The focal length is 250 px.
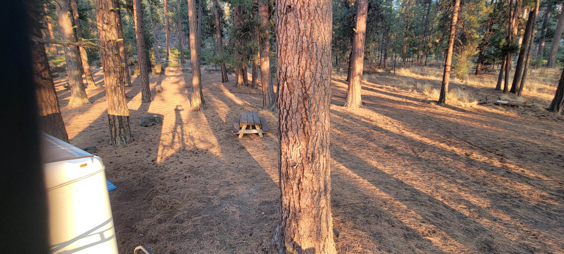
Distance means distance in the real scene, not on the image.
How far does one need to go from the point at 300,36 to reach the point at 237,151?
420 centimetres

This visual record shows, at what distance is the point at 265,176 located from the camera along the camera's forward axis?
4.83m

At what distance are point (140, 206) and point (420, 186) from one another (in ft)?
14.9

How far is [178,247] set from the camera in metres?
2.97

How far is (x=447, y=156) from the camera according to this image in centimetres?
557

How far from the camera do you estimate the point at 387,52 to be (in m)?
29.1

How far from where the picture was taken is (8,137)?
1.42m

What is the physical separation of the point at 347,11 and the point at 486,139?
50.8 feet

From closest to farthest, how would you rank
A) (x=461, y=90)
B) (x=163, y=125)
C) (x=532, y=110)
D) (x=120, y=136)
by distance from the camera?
1. (x=120, y=136)
2. (x=163, y=125)
3. (x=532, y=110)
4. (x=461, y=90)

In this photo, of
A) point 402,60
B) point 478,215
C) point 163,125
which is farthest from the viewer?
point 402,60

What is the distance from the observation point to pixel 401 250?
2875 millimetres

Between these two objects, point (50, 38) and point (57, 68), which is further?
point (57, 68)

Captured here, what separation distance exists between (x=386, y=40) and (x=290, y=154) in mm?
27289

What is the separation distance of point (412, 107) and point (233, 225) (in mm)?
9910

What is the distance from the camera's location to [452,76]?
19.5 m

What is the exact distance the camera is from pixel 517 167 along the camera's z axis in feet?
16.2

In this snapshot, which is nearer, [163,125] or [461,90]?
[163,125]

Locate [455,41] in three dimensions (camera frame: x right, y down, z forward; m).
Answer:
(7.82, -3.88, 11.44)

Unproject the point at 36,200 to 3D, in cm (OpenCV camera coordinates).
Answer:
(-152, 45, 157)

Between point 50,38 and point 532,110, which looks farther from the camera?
point 532,110

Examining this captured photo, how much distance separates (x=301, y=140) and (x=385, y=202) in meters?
2.26

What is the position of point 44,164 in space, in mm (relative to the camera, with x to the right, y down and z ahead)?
(-1543, 246, 1646)

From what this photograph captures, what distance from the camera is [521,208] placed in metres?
3.64
